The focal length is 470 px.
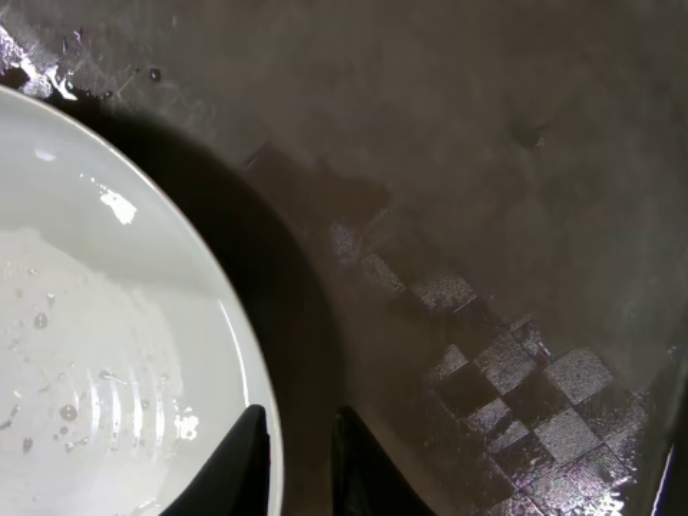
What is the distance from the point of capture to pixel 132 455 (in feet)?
0.441

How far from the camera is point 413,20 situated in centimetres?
11.0

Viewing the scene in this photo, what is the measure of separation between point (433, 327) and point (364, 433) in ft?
0.164

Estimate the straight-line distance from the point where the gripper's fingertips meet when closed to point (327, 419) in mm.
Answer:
39

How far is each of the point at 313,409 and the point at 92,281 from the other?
72mm

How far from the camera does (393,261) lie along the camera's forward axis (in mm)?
121

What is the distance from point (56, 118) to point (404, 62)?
86 millimetres

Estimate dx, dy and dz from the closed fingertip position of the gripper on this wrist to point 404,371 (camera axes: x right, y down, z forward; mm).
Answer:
(25, -4, 33)

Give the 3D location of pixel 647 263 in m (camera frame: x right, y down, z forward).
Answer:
(0.072, 0.001, 0.117)

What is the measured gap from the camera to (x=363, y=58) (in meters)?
0.112

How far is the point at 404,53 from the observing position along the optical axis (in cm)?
11.1

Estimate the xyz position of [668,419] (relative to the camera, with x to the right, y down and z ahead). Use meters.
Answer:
(0.081, 0.040, 0.124)

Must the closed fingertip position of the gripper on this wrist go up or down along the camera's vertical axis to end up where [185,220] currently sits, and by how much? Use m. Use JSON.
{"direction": "up", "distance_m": 0.044}

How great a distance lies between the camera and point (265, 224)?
0.122 m

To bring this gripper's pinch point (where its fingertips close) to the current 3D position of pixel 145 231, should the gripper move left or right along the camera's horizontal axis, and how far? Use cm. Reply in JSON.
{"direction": "left", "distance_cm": 4.3}

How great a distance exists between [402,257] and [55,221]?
0.313 ft

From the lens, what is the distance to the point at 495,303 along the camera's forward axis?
122 mm

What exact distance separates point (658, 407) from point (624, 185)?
5.7 cm

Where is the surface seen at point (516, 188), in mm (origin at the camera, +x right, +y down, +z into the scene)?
(41, -17, 116)

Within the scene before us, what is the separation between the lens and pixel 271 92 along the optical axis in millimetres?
115

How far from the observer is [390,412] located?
0.425 feet

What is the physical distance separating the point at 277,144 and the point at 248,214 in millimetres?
20
